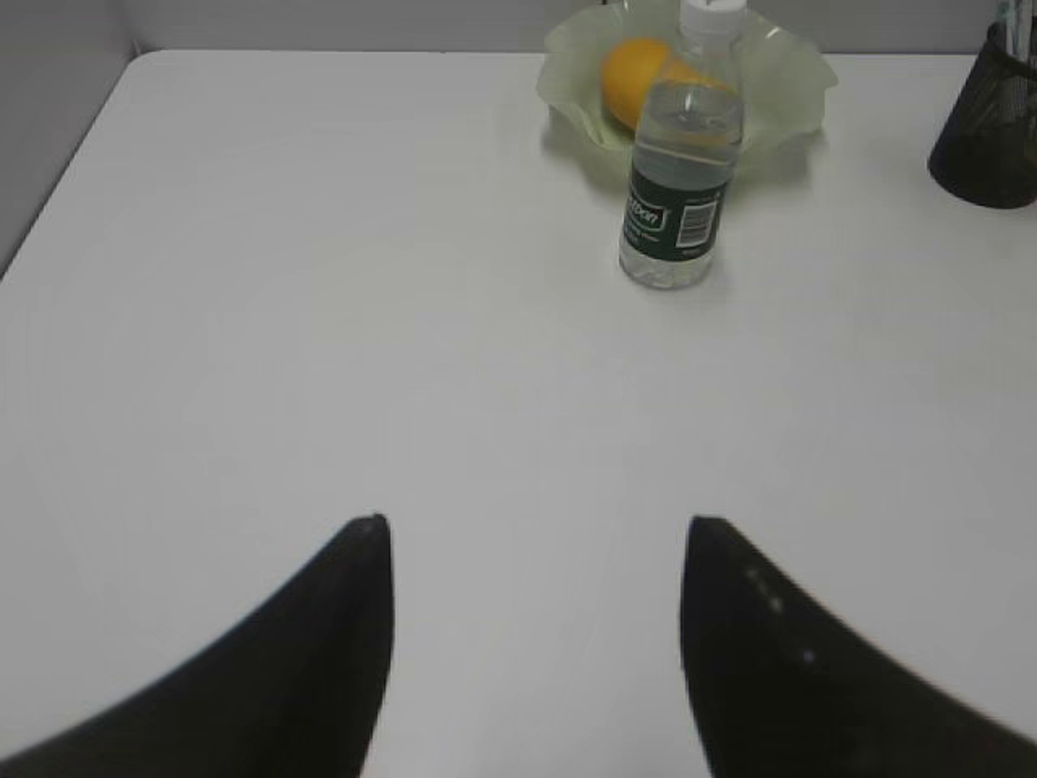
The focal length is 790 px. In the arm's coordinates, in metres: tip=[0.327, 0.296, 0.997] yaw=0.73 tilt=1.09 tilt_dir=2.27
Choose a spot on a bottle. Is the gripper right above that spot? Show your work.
Bottle: pixel (692, 114)
Where the gripper would land: below the image
Offset right in the image ~ 0.094 m
Offset up in the image ~ 0.319 m
Image right, in the arm's axes = (cos(yaw), sin(yaw)) = (cos(0.73), sin(0.73)) = (0.745, 0.667)
Image up, in the arm's axes = (-sin(yaw), cos(yaw)) = (-0.667, 0.745)
Move = offset right * image right + offset up * image up = 0.094 * (0.745, 0.667) + 0.319 * (-0.667, 0.745) = (-0.143, 0.300) m
Goal = tip + move = (0.327, 0.296) + (-0.143, 0.300) = (0.184, 0.596) m
Length of the move = sqrt((-0.143)**2 + 0.300**2) = 0.332 m
Lined up (within 0.02 m)? 0.332 >= 0.02, so no
